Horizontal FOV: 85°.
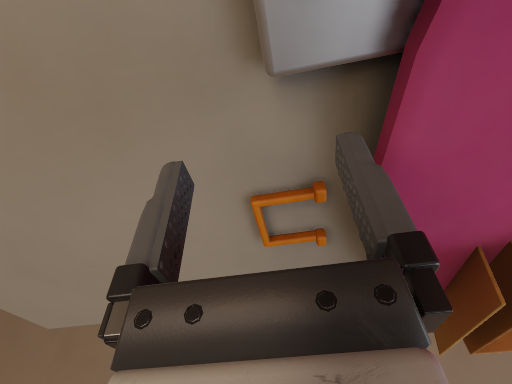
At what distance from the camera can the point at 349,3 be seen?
121mm

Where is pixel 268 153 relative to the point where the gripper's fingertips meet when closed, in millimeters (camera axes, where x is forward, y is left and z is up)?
(75, -7, 14)

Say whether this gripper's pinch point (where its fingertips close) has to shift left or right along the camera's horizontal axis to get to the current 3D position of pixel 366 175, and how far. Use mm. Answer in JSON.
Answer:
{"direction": "right", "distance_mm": 38}

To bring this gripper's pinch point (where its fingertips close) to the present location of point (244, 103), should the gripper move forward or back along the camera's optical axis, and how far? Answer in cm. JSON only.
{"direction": "forward", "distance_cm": 4.5}

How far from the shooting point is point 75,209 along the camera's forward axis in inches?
9.61

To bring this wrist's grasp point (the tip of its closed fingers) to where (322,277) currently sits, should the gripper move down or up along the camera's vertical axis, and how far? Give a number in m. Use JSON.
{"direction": "down", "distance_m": 0.035}

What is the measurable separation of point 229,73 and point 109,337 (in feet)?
0.46

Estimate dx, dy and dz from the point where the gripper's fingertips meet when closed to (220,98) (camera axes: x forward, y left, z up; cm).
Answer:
(4.2, 2.4, 4.3)

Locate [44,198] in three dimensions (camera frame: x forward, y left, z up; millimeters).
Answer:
(233, 178, -5)

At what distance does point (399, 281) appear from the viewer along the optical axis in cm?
6.3

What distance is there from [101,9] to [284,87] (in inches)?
4.00

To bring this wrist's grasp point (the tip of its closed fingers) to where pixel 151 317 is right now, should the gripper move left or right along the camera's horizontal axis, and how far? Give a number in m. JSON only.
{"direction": "left", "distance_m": 0.027}

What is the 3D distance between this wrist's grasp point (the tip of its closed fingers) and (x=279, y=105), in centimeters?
6.3

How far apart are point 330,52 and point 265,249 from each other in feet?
0.70

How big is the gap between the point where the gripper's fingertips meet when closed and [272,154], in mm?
78

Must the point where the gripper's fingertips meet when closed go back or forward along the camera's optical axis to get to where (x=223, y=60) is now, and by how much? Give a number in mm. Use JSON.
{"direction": "forward", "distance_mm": 25}

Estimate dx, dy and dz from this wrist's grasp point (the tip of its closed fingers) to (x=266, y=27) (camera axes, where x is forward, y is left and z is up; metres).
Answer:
(-0.002, -0.003, 0.061)

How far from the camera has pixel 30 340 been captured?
1.65 metres

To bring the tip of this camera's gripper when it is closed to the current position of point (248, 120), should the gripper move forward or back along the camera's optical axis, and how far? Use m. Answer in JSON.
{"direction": "forward", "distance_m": 0.054}

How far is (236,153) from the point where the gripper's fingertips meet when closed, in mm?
77
